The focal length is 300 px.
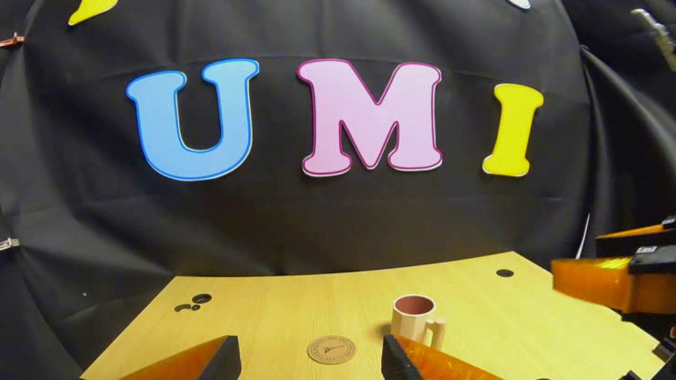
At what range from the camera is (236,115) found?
1.259 feet

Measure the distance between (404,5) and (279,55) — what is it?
207 millimetres

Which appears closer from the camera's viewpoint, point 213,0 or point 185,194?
point 213,0

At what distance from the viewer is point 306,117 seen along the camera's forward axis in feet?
1.300

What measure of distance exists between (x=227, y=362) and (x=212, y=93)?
380 mm

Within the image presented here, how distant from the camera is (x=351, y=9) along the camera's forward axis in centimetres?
34.9

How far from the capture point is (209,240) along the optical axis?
0.461 metres

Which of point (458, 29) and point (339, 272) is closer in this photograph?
point (458, 29)

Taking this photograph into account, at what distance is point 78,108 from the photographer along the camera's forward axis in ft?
1.117

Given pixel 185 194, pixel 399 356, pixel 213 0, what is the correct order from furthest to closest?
pixel 185 194 → pixel 213 0 → pixel 399 356

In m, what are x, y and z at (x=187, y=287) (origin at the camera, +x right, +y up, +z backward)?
(-0.261, -0.193, -0.438)

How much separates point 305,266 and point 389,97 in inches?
13.42

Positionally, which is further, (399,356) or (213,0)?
(213,0)

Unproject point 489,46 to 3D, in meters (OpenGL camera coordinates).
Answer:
(0.248, 0.266, -0.377)

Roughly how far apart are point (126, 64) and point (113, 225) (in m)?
0.331

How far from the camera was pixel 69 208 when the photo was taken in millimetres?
410

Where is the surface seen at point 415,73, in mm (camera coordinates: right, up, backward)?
(114, 191, -385)

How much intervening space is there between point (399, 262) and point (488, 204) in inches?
7.81

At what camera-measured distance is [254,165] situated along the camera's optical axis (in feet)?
1.361

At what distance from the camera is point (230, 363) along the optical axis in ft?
0.375

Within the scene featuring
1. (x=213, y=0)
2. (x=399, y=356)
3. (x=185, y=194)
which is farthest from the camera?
(x=185, y=194)

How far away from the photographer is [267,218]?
0.452m

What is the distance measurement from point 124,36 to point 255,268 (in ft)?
1.673
